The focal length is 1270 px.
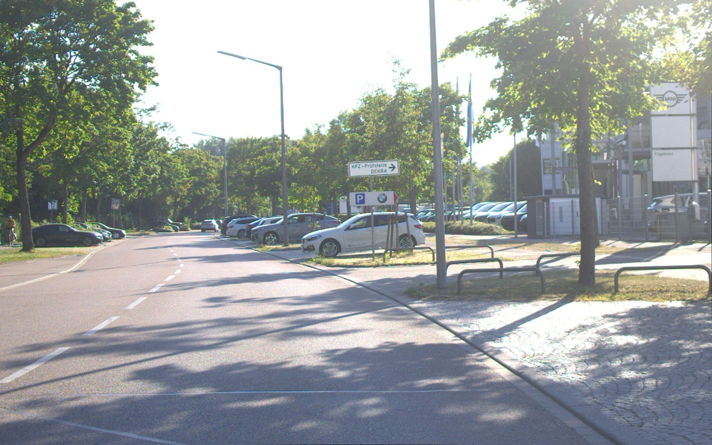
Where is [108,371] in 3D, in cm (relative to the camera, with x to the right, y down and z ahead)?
(-237, 147, 1225)

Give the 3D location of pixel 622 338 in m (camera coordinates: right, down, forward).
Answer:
(3.05, 1.36, 14.41)

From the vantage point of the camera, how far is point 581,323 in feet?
53.7

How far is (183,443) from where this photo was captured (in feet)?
27.4

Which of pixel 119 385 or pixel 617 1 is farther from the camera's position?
pixel 617 1

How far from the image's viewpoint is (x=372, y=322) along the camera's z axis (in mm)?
17647

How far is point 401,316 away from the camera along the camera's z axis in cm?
1868

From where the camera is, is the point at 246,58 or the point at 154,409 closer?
the point at 154,409

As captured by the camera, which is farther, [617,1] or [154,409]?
[617,1]

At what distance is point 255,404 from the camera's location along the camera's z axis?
10.0 metres

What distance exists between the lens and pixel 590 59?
21.1 m

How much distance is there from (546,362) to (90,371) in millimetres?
4505

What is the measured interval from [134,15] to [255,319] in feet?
132

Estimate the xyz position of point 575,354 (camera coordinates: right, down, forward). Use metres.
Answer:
(2.29, 1.40, 13.10)

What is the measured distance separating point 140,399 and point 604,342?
5.86m

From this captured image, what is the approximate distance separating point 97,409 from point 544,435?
3.50 meters

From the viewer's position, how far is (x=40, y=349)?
14635mm

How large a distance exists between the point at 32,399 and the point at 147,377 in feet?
5.12

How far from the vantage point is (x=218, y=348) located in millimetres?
14247

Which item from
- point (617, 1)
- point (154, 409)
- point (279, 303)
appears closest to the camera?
point (154, 409)

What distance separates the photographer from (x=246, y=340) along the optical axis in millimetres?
15044

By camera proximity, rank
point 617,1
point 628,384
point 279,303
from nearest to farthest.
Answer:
point 628,384
point 617,1
point 279,303

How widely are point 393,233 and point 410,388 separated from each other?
108 ft
